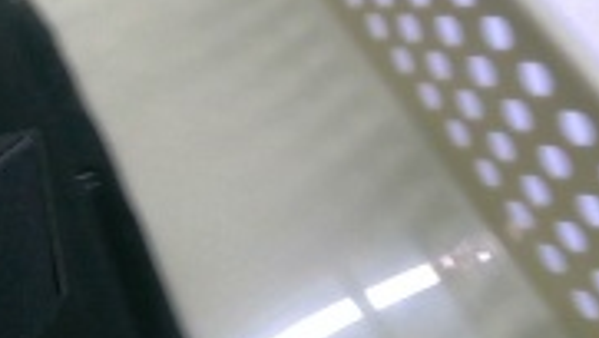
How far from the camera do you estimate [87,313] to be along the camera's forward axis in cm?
18.0

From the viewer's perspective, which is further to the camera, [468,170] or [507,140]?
[468,170]

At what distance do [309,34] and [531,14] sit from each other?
0.342 ft

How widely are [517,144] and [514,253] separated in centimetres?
4.0

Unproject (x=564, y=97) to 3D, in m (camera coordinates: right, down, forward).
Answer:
(0.061, -0.016, 0.160)

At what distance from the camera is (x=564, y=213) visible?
178 mm

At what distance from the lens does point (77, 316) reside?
0.587 ft

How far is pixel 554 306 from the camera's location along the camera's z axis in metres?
0.198

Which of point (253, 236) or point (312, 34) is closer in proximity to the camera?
point (253, 236)

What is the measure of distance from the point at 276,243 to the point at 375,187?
0.116ft

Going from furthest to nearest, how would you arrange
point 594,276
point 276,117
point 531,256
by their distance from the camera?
1. point 276,117
2. point 531,256
3. point 594,276

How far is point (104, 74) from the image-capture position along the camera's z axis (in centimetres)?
24.4

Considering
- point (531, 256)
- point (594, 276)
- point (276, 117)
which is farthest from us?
point (276, 117)

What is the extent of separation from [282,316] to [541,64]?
9.9 centimetres

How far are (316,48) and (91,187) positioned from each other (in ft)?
0.289

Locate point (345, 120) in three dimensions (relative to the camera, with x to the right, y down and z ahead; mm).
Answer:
(16, -16, 234)

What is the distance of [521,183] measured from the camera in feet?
0.622

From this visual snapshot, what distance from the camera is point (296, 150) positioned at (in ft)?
0.753

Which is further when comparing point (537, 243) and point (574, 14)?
point (574, 14)

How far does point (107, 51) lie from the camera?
0.813 ft

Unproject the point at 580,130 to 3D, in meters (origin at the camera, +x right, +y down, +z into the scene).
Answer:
(0.064, -0.009, 0.159)

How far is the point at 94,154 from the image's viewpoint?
216 mm

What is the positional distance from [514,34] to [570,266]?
0.209ft
